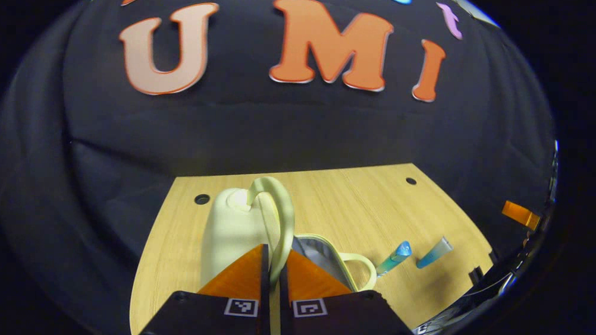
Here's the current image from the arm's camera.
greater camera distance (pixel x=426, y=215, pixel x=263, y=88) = pixel x=426, y=215
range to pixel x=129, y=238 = 55.5 cm
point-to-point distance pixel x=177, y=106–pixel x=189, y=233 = 43.6 cm
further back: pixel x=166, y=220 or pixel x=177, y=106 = pixel x=166, y=220
